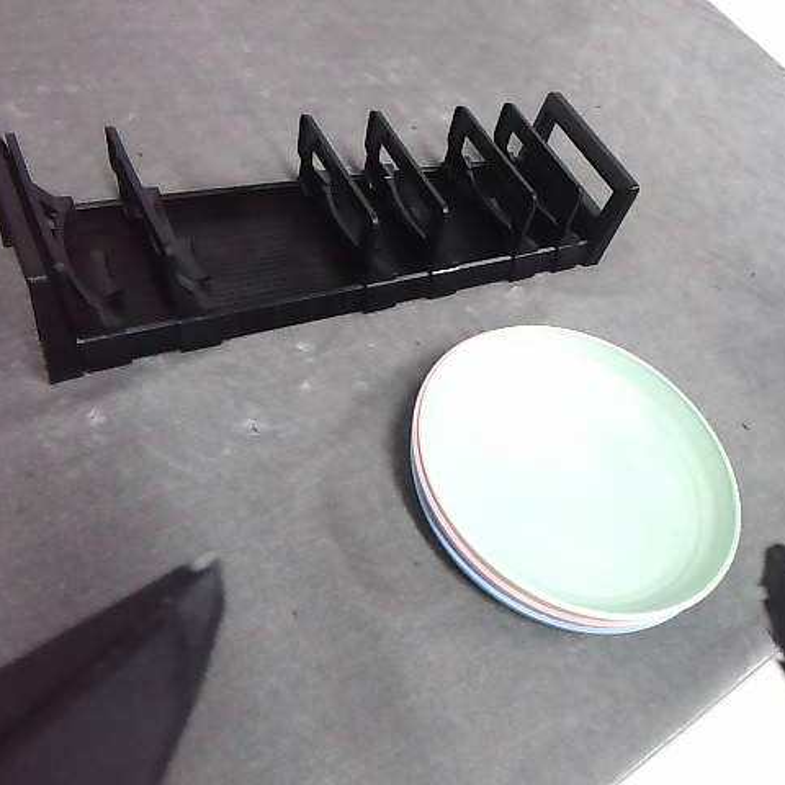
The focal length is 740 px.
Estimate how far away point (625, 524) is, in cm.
45.9
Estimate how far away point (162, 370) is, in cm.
42.7
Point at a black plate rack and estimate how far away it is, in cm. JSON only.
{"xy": [143, 273], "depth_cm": 45.3}
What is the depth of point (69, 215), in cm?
44.5
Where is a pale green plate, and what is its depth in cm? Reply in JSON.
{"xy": [583, 481], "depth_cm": 47.0}
